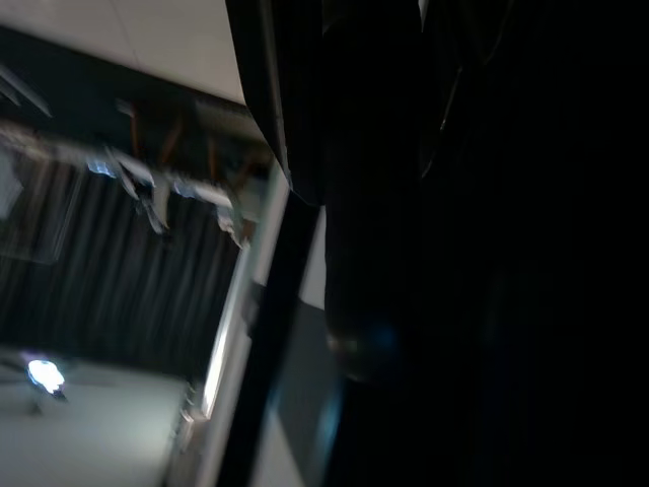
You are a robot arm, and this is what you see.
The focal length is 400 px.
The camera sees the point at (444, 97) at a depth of 0.07 m.
